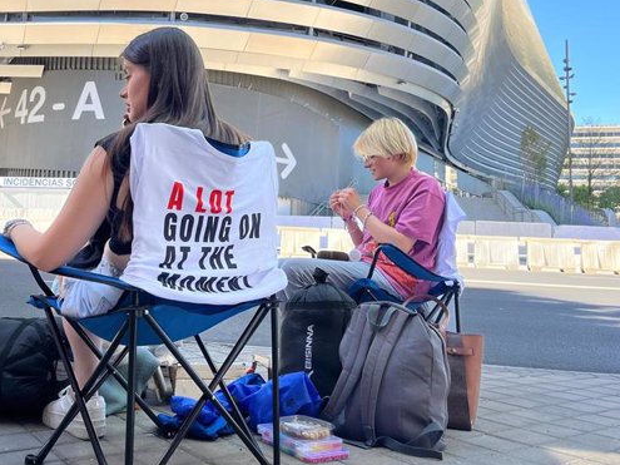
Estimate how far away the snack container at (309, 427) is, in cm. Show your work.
Opposite edges: (279, 423), (332, 432)
True span ≈ 23.2 cm
Span in pixels = √((332 − 279)² + (432 − 423)²) = 54 px
Focal length ≈ 640 px
Distance = focal length × true span / span in pixels = 640 × 23.2 / 54 = 275.0 cm
